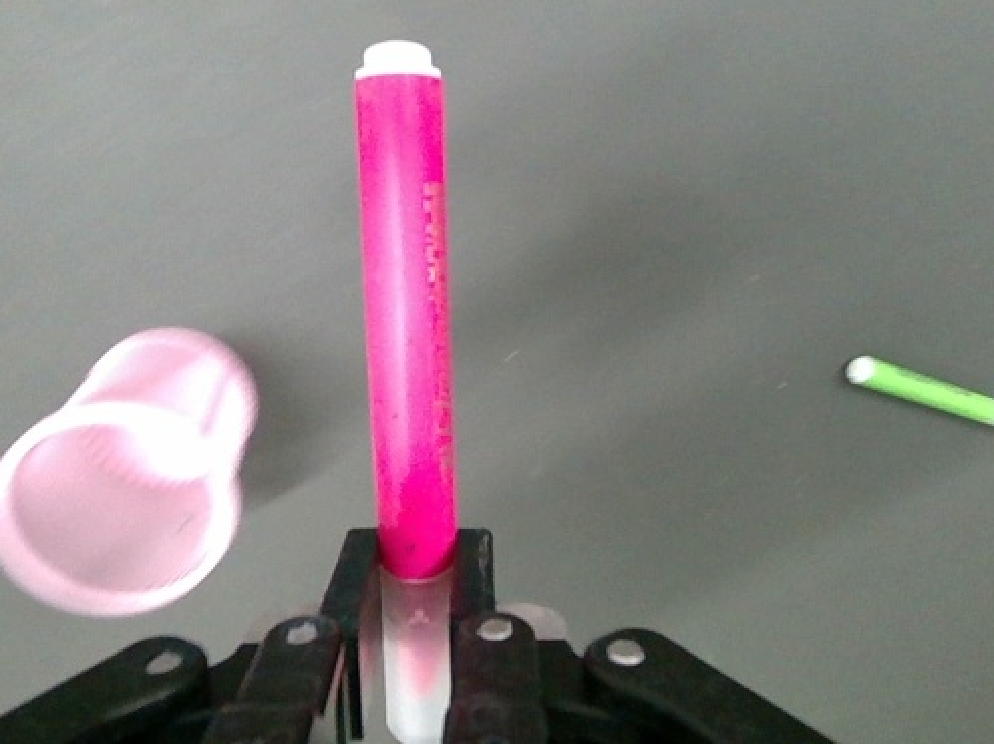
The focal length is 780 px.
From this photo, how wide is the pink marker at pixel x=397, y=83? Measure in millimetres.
14

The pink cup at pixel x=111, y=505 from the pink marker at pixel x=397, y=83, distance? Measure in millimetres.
306

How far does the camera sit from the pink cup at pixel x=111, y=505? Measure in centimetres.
36.0

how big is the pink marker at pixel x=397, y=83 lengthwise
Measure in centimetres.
9.7

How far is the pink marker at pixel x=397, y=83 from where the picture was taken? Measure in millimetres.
129

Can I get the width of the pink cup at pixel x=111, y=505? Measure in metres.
0.086

